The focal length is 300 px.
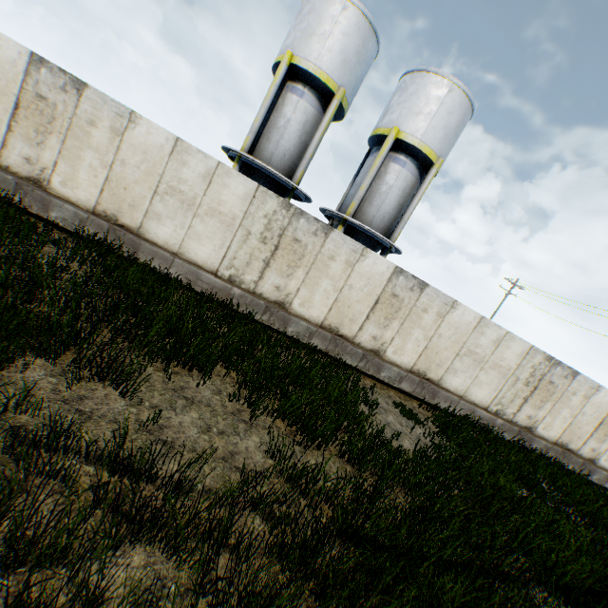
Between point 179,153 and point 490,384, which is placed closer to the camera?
point 179,153

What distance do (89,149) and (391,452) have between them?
10225mm

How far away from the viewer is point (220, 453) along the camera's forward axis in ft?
13.3

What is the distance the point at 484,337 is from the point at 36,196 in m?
14.4

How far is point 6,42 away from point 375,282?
11.3 m

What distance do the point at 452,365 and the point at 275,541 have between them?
31.6ft

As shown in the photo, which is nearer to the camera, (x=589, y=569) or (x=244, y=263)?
(x=589, y=569)

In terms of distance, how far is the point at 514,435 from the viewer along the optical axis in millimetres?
11938

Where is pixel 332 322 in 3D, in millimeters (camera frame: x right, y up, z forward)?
(920, -608, 9984)

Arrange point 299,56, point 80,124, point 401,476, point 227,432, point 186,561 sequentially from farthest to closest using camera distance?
1. point 299,56
2. point 80,124
3. point 401,476
4. point 227,432
5. point 186,561

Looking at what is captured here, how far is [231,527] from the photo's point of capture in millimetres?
2902

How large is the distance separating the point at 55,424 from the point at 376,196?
1519cm

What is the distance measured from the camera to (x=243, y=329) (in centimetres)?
789

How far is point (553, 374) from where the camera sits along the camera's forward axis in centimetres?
1146

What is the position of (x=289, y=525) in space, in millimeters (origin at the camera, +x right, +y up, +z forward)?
(-173, -2612, 3580)

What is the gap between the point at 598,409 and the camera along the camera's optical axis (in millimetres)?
12125

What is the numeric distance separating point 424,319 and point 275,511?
823 cm

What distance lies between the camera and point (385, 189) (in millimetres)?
15156

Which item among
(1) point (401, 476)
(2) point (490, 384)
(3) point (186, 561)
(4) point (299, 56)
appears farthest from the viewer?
(4) point (299, 56)

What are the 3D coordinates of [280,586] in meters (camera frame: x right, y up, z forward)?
(-0.20, -2.46, 2.64)

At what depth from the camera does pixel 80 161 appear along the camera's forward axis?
8.08 meters

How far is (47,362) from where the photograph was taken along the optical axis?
156 inches
